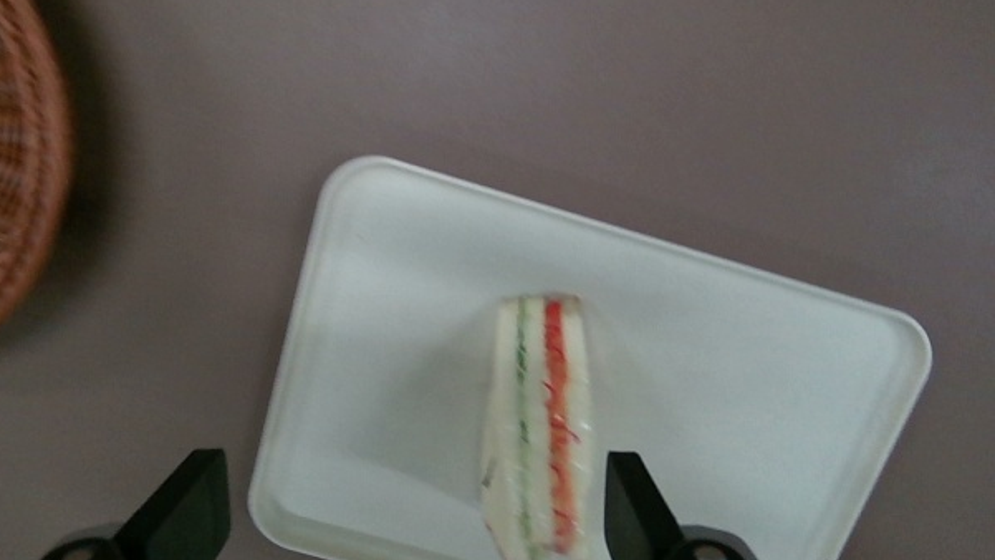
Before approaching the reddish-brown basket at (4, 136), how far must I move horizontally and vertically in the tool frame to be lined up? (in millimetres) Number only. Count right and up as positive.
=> -251, 84
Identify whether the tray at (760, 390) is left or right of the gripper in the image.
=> right
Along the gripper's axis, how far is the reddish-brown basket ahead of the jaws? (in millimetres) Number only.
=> 217
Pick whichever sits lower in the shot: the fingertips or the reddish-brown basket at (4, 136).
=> the fingertips
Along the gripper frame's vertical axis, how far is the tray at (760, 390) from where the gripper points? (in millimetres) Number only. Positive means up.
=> -71
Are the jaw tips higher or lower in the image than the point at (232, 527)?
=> higher
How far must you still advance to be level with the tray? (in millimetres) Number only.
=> 225
